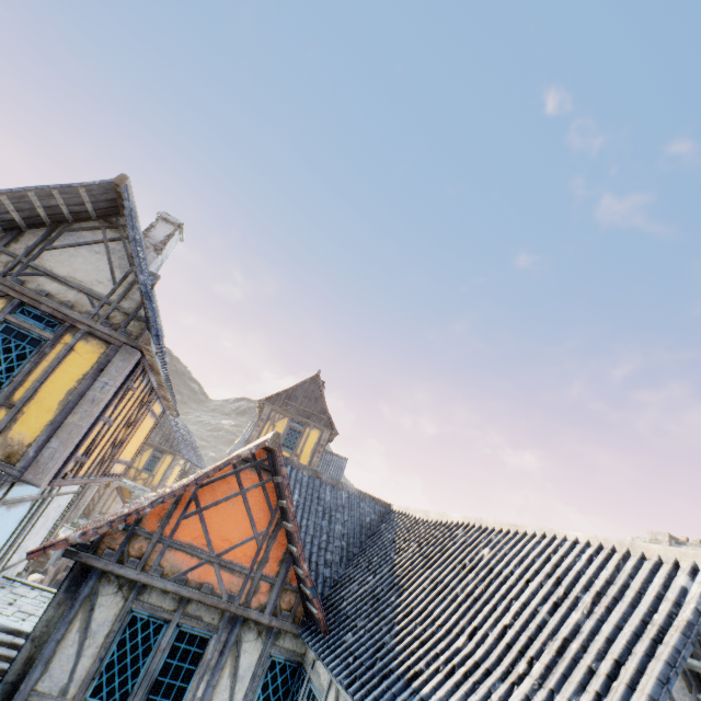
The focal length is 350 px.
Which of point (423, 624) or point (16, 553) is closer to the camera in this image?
point (423, 624)

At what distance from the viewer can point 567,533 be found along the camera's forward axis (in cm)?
562

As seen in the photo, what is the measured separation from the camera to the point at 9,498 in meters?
6.86

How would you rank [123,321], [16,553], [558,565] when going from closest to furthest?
[558,565] < [123,321] < [16,553]

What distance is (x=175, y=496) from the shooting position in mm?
5945

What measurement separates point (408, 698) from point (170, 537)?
14.8ft

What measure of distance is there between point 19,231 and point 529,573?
11.6m

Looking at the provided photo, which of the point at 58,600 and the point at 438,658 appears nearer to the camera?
the point at 438,658

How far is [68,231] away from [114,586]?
7.42 meters

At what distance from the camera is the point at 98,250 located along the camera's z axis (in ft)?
26.5

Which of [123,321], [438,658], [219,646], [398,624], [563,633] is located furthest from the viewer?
[123,321]

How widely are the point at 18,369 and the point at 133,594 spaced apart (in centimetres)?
480

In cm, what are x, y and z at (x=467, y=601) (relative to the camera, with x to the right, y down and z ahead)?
(179, 385, 538)

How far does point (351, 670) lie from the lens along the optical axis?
5031 millimetres

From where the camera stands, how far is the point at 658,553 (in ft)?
14.7

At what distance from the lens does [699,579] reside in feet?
13.0

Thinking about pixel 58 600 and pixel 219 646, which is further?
pixel 219 646

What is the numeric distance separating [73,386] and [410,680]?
7740mm

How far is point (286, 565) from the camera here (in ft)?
22.5

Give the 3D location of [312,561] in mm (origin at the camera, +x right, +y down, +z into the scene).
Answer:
(-859, 4794, 7969)

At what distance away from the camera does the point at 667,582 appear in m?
4.10

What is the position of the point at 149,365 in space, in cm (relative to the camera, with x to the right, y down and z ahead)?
(-477, 35, 832)

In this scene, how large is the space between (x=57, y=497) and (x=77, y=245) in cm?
677
